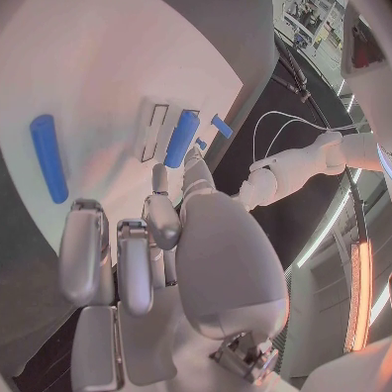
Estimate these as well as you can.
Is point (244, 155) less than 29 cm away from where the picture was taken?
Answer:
no
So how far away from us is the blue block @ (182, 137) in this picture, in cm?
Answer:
roughly 14.9 cm
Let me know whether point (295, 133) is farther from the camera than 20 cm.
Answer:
yes
